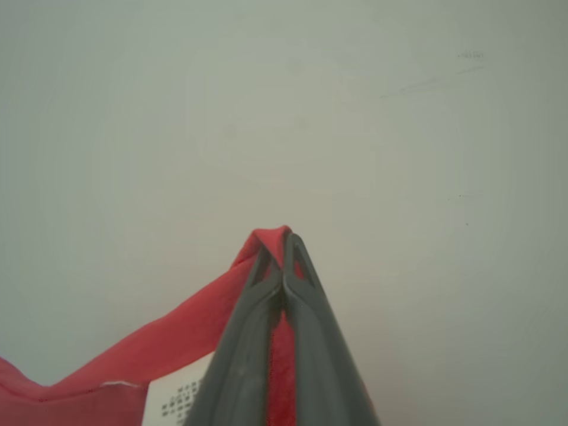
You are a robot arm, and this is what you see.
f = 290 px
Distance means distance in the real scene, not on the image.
1. What is the direct line distance between the spot at (304, 119) and the spot at (429, 342)? A rough figure will do.
0.29 m
2. Estimate the distance from the camera to the spot at (429, 342). A rough figure will do.
0.31 m
3. Depth to the spot at (471, 96), please. A rough figure will do.
0.29 m
4. Which is further off, the spot at (467, 235) or the spot at (61, 23)?
the spot at (61, 23)
5. Find the distance between the spot at (307, 24) and the camera. A rough figure will do.
0.33 m
